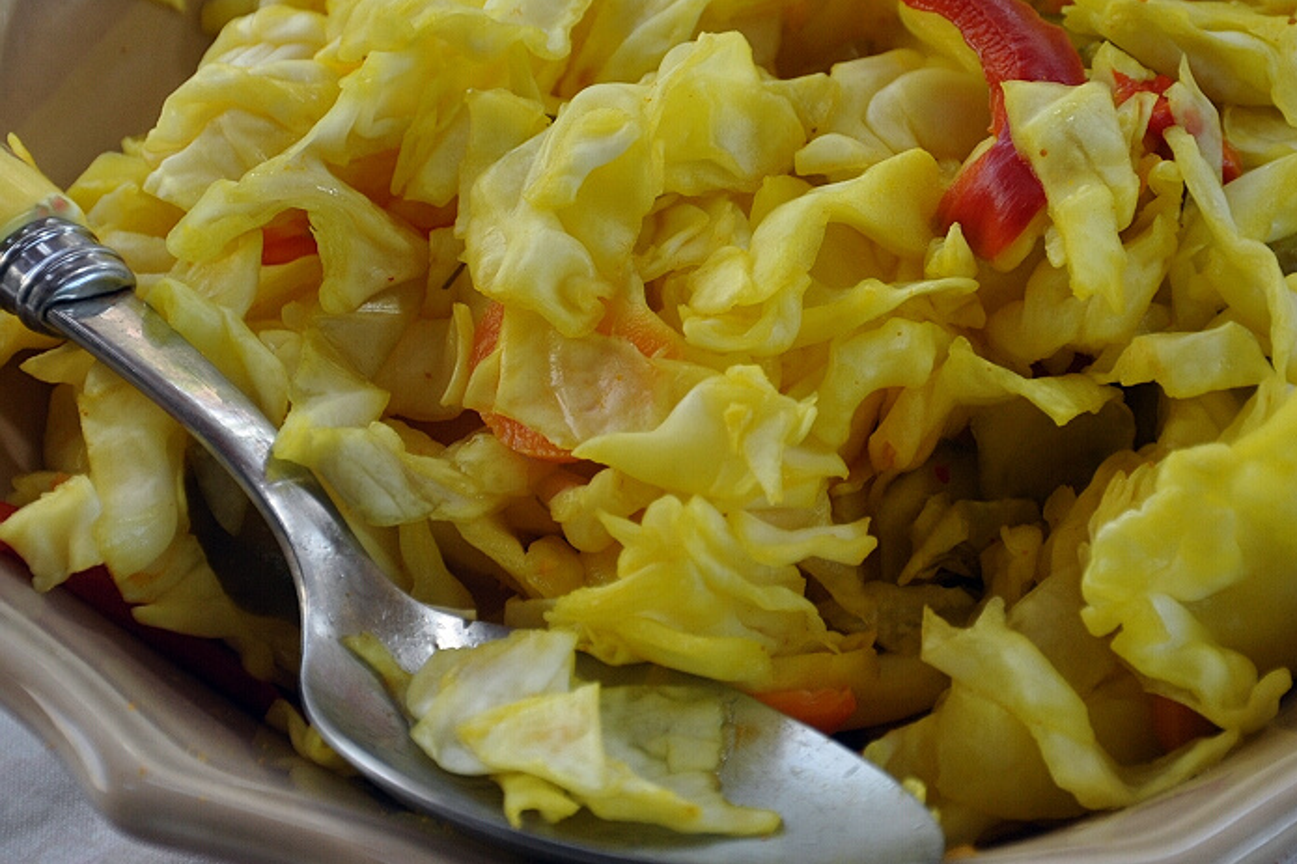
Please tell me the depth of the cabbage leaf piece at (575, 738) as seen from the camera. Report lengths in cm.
23.9 centimetres
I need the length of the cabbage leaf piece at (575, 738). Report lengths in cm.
3.9 centimetres
